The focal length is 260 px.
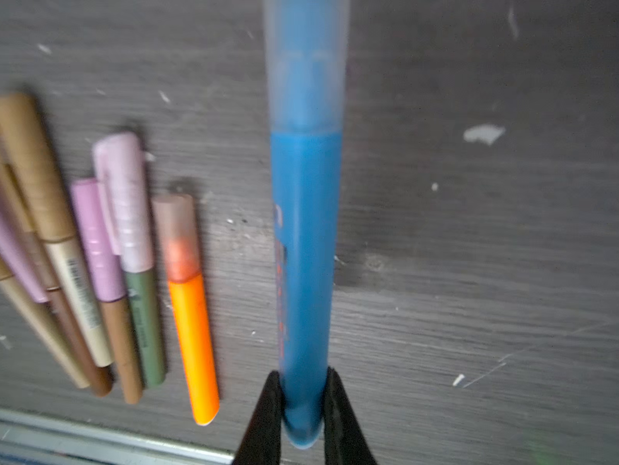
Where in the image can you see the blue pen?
(305, 241)

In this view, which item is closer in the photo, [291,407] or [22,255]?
[291,407]

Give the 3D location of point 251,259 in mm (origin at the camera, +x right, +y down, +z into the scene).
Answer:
(-28, 12, 122)

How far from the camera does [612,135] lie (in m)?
0.090

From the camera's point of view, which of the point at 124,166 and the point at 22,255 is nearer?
the point at 124,166

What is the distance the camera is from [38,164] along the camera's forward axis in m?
0.105

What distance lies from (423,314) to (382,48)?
0.105 metres

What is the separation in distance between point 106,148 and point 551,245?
0.586 feet

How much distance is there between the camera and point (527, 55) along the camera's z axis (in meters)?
0.084

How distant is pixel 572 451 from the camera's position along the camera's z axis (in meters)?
0.146

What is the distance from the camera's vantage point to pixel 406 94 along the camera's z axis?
3.60 inches

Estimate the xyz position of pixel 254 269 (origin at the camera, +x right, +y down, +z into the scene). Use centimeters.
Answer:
(-2.7, 1.7, 12.4)

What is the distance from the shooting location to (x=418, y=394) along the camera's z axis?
0.143 meters

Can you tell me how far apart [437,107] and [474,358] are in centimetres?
11.2

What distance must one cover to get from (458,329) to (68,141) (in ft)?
0.634

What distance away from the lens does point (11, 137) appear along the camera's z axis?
9.8 cm

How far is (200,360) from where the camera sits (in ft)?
0.440
